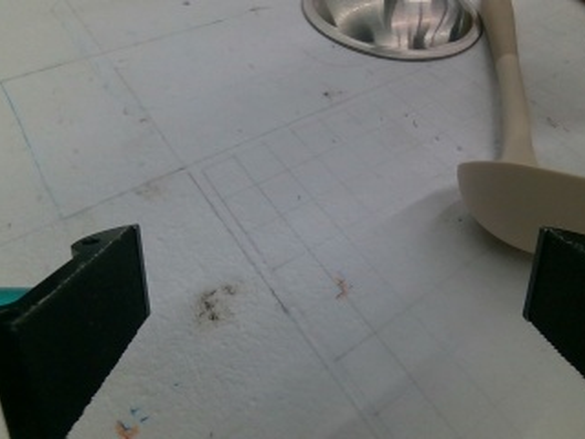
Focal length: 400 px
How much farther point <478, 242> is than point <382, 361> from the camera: 3.7 cm.
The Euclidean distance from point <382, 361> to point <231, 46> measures 23.4 cm.
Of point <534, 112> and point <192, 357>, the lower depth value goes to point <192, 357>.
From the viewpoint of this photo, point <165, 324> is 16.4 cm away.
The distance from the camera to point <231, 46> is 28.5 cm.
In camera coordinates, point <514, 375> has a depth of 15.8 cm.
